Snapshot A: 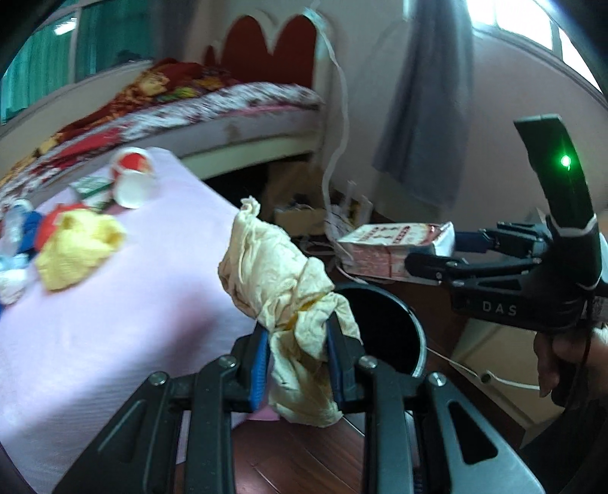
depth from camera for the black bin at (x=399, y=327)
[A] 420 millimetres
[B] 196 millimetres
[A]
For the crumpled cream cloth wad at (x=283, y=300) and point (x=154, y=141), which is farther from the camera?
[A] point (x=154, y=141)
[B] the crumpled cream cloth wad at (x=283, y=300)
[A]
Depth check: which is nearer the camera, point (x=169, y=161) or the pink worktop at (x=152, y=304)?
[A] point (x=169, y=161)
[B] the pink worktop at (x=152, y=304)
[B]
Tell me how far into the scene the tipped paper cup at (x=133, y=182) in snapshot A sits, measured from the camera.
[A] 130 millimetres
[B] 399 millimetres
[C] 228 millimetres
[C]
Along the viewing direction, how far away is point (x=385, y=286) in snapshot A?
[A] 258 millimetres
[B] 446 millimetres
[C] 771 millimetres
[C]
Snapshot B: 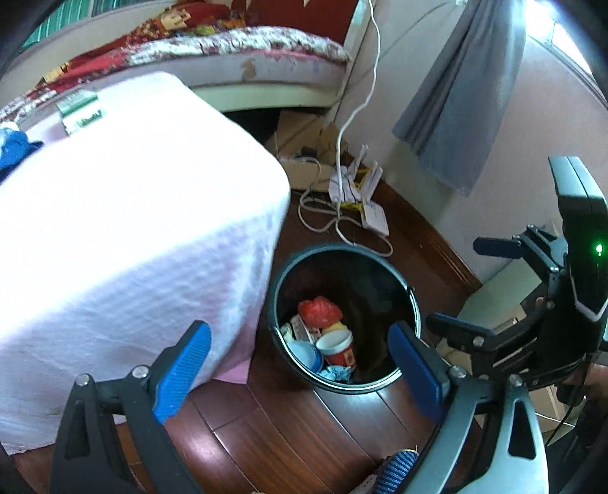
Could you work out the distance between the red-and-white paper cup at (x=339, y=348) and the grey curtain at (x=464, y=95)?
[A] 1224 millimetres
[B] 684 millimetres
[B]
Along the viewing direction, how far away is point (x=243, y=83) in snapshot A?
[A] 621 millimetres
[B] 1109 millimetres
[B]
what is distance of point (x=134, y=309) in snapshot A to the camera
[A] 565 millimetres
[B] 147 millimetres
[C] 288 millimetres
[B]
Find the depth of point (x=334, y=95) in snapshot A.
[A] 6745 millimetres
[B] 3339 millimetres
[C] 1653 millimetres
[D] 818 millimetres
[D]
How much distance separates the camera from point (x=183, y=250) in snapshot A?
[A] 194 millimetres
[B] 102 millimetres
[A]
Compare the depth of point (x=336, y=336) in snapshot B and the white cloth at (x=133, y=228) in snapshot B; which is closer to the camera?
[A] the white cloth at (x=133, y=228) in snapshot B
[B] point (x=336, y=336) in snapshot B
[A]
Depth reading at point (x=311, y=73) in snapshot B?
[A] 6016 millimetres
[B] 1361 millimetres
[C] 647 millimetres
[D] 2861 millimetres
[C]
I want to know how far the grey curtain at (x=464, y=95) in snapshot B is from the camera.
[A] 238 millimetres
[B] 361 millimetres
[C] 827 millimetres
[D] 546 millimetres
[B]
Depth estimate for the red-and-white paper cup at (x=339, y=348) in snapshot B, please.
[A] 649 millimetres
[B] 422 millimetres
[B]
